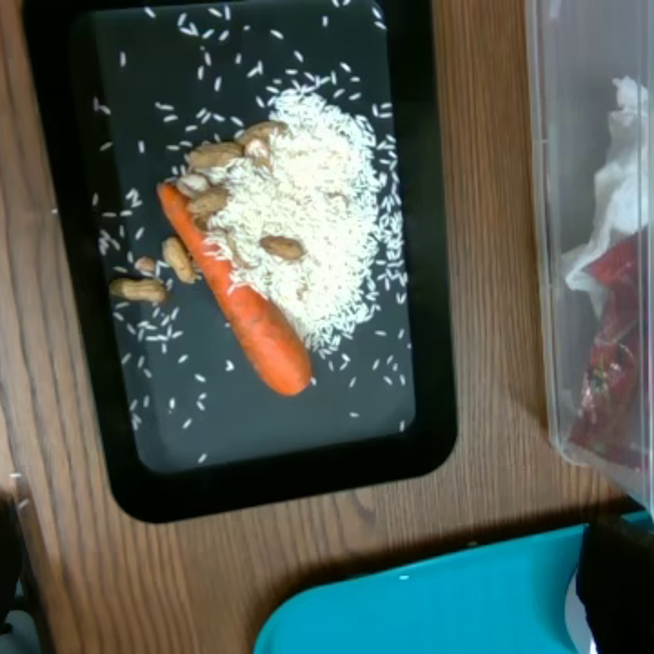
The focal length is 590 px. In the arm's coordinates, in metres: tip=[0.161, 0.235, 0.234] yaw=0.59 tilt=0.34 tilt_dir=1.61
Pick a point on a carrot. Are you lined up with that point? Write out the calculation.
Carrot: pixel (273, 347)
Where the gripper would land: (222, 319)
Gap right in the image ≈ 0.025 m
Gap up in the image ≈ -0.012 m
Image right, in the arm's axes = (cos(yaw), sin(yaw)) = (cos(0.59), sin(0.59)) = (0.831, 0.556)
Image up, in the arm's axes = (-sin(yaw), cos(yaw)) = (-0.556, 0.831)
Move = gap right × image right + gap up × image up = 0.025 × (0.831, 0.556) + (-0.012) × (-0.556, 0.831) = (0.027, 0.004) m
Target = tip + move = (0.161, 0.235) + (0.027, 0.004) = (0.188, 0.239) m
Distance to move = √(0.027² + 0.004²) = 0.027 m
Lined up (within 0.02 m)? 0.027 ≥ 0.02, so no
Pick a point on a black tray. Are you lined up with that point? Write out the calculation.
Black tray: pixel (269, 447)
Where the gripper would land: (222, 319)
Gap right in the image ≈ 0.027 m
Gap up in the image ≈ -0.077 m
Image right, in the arm's axes = (cos(yaw), sin(yaw)) = (cos(0.59), sin(0.59)) = (0.831, 0.556)
Image up, in the arm's axes = (-sin(yaw), cos(yaw)) = (-0.556, 0.831)
Move = gap right × image right + gap up × image up = 0.027 × (0.831, 0.556) + (-0.077) × (-0.556, 0.831) = (0.065, -0.049) m
Target = tip + move = (0.161, 0.235) + (0.065, -0.049) = (0.226, 0.186) m
Distance to move = √(0.065² + (-0.049)²) = 0.081 m
Lined up (within 0.02 m)? 0.081 ≥ 0.02, so no
